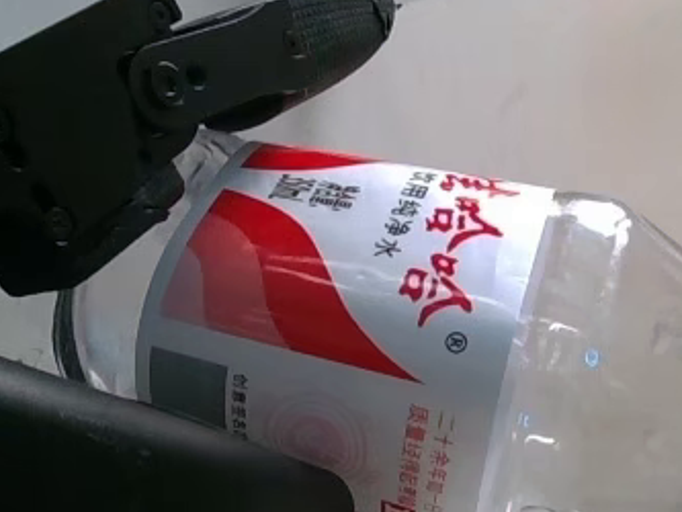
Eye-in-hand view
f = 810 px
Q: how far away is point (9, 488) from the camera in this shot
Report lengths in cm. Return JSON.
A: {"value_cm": 5.5}
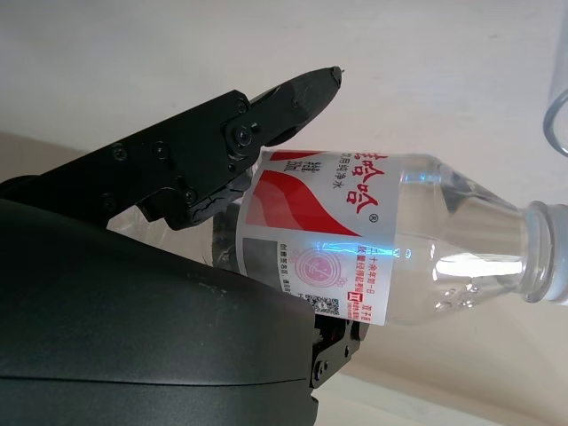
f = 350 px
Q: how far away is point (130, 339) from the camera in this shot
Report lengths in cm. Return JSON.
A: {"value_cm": 5.4}
